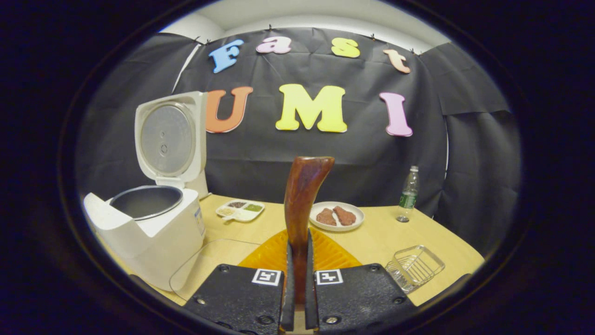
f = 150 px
For this photo, is the worktop at (380,237) or pixel (285,99) closer to the camera?
(A) pixel (285,99)
(B) the worktop at (380,237)
B
For this photo, is the upright wooden spoon at (302,195) or pixel (284,188) closer to the camera?
(A) pixel (284,188)
(B) the upright wooden spoon at (302,195)
B
For this photo, is pixel (187,160) or pixel (254,157) closer to the camera?
(A) pixel (254,157)
(B) pixel (187,160)
B
For this photo, is pixel (393,98) or pixel (319,256) closer to the camera?
(A) pixel (319,256)
(B) pixel (393,98)
A
Give me the range from the camera to pixel (302,152).
(A) 68.6cm
(B) 128.9cm
A
